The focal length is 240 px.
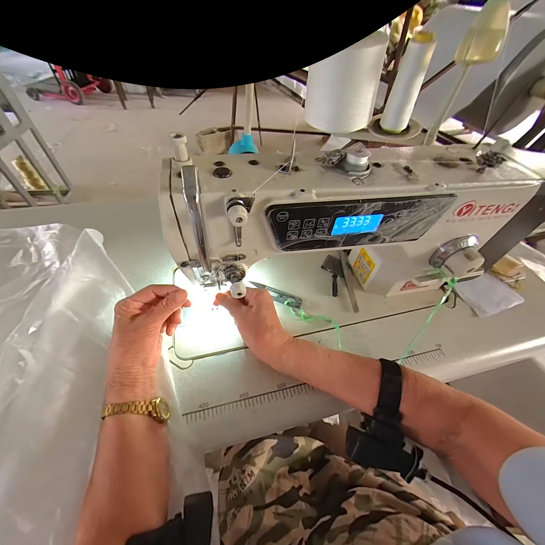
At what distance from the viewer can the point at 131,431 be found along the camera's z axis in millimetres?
240

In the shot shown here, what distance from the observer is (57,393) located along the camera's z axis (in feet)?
0.849

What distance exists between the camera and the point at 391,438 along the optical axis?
25.6cm

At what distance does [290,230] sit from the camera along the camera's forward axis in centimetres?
24.8

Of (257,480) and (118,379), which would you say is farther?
(257,480)

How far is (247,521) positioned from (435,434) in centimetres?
31.4

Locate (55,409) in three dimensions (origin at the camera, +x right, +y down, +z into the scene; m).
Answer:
(-0.226, 0.143, 0.252)

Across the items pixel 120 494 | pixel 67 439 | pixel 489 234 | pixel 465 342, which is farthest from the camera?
pixel 465 342

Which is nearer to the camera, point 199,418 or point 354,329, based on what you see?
point 199,418

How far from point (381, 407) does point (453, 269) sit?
214 millimetres

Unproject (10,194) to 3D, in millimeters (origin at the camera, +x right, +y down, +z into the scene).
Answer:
(-1265, -377, 1171)

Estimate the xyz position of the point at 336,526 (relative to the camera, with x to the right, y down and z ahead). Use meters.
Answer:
(0.086, 0.343, 0.325)

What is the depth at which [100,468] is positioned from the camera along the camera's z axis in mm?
219

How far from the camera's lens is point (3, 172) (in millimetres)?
1158

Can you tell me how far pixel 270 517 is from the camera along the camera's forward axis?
0.370 meters

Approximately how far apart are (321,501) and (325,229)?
0.483 metres

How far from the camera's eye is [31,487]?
0.217 meters

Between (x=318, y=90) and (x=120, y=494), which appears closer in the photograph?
(x=120, y=494)

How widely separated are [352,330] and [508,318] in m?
0.262

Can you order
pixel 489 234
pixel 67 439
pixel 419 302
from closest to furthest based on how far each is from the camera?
pixel 67 439, pixel 489 234, pixel 419 302

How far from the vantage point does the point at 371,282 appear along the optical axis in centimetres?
40.0

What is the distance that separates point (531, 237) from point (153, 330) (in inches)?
49.34

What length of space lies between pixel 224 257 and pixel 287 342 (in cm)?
12.5
